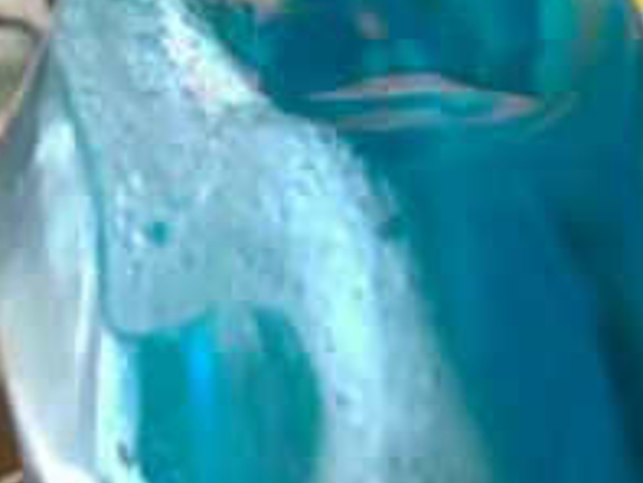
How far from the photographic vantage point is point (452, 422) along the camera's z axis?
0.07 meters

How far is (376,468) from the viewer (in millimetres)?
68

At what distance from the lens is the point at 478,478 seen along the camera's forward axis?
0.07m

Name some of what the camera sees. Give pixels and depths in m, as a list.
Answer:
- bottle [370,275]: 0.068 m

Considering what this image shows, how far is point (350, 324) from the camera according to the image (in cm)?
6.8

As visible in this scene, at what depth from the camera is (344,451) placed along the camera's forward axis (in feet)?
0.22

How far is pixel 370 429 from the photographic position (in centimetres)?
6.8
